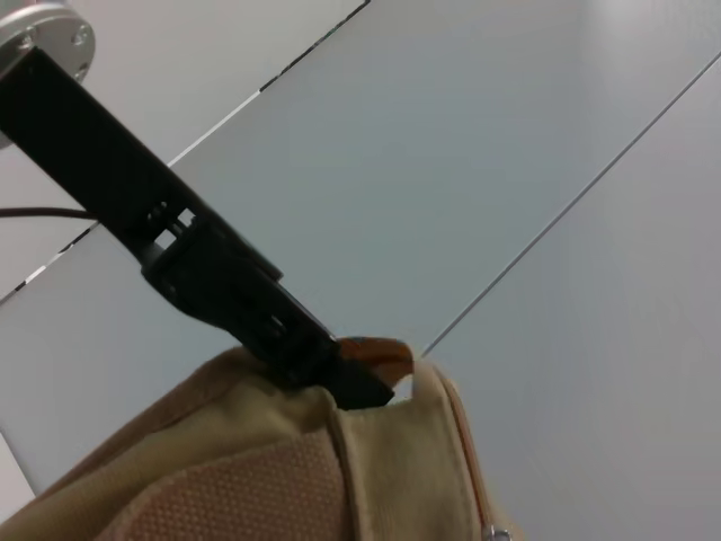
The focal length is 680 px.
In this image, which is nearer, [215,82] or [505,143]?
[505,143]

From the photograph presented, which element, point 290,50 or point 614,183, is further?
point 290,50

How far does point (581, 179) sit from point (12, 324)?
558mm

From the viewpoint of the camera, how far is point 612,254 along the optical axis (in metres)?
0.549

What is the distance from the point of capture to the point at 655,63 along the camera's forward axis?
65.5 centimetres

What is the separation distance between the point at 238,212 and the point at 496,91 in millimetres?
286

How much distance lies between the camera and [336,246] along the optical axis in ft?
2.056

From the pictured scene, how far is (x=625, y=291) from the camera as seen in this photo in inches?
20.77

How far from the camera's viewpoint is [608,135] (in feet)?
2.033

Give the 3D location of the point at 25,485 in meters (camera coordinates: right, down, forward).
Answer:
(-0.282, 0.175, 0.567)

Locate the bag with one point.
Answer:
(259, 472)

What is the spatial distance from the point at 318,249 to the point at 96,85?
11.13 inches

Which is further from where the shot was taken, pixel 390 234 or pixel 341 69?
pixel 341 69

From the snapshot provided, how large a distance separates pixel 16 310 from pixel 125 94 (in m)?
0.244

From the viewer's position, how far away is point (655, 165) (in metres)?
0.588

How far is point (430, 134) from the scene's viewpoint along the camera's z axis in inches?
26.70

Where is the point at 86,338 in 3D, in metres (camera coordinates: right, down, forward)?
(-0.263, 0.062, 0.642)

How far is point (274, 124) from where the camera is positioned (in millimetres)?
750
